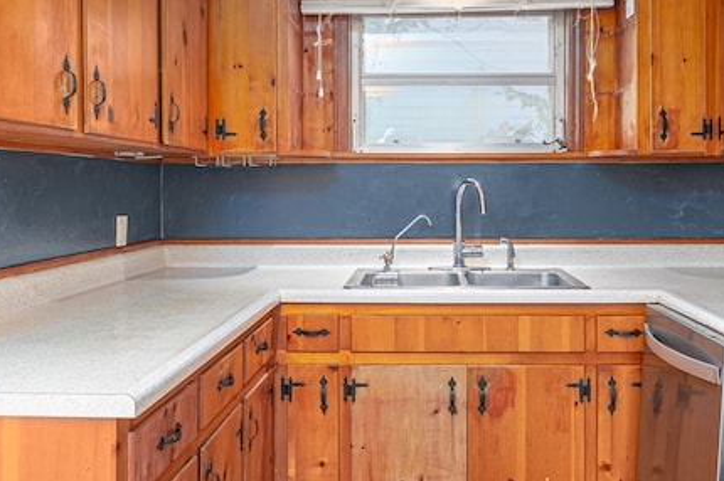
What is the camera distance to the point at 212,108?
240cm

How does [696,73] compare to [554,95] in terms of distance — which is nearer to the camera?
[696,73]

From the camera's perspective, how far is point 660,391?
6.08 ft

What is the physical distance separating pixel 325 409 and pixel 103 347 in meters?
0.95

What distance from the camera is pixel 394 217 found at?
105 inches

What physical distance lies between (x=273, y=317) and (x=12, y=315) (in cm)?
73

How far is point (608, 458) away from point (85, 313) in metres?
1.70

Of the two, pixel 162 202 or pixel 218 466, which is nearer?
pixel 218 466

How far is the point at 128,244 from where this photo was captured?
2437mm

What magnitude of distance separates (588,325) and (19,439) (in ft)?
5.33

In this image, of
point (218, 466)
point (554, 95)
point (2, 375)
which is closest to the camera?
point (2, 375)

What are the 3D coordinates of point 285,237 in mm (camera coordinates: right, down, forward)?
(-324, -15, 2699)

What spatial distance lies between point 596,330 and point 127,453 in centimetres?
151

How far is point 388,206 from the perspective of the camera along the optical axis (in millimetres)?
2659

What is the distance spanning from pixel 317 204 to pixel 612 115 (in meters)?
1.34

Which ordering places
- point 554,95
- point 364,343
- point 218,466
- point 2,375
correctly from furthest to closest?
point 554,95
point 364,343
point 218,466
point 2,375

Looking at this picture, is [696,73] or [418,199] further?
[418,199]

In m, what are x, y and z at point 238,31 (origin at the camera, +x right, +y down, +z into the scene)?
(-0.47, -0.81, 2.37)

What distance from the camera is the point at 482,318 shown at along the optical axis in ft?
6.82

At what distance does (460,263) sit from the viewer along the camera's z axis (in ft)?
8.33

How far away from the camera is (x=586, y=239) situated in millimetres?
2588

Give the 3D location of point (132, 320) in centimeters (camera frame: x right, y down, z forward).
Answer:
(-58, 20, 165)

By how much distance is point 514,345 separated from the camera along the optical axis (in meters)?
2.08
